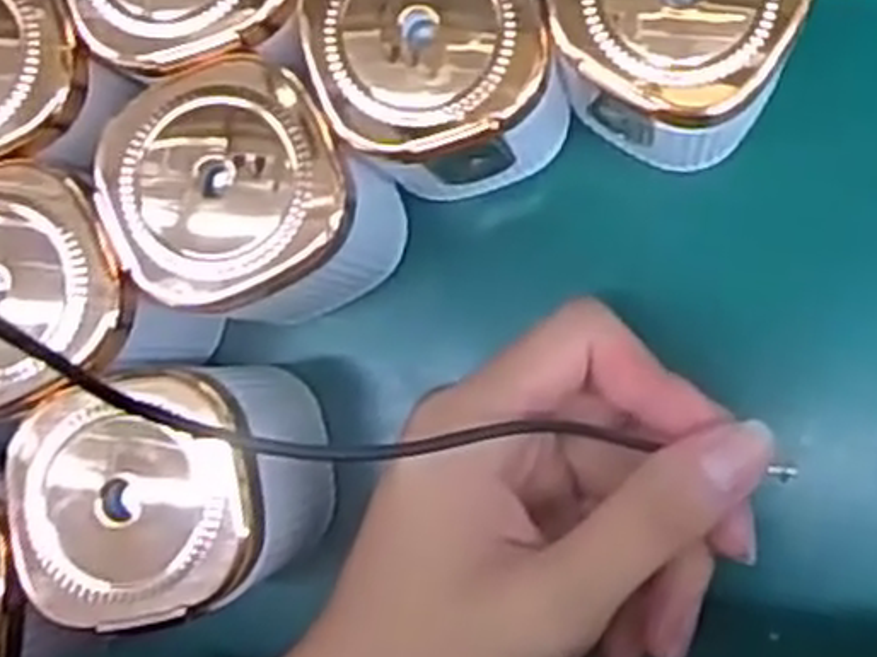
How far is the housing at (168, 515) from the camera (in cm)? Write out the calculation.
Opposite edges: (5, 499), (335, 499)
Actual size ≈ 8.0 cm
Size in the image = 335 − 5 = 330 px
Focal length ≈ 1230 px
Depth = focal length × actual size / size in the image = 1230 × 8.0 / 330 = 29.8 cm
